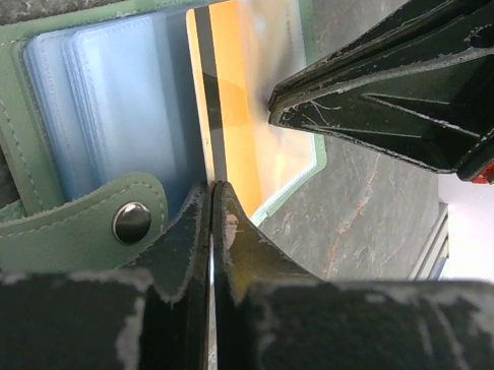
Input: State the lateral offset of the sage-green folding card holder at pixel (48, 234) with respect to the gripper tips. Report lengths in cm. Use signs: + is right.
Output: -3.6
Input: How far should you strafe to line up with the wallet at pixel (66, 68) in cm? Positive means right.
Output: -3.6
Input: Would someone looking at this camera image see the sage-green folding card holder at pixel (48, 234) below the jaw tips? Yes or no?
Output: yes
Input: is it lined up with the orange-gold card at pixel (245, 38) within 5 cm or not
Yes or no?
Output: yes
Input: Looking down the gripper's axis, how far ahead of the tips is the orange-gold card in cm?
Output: 5.9
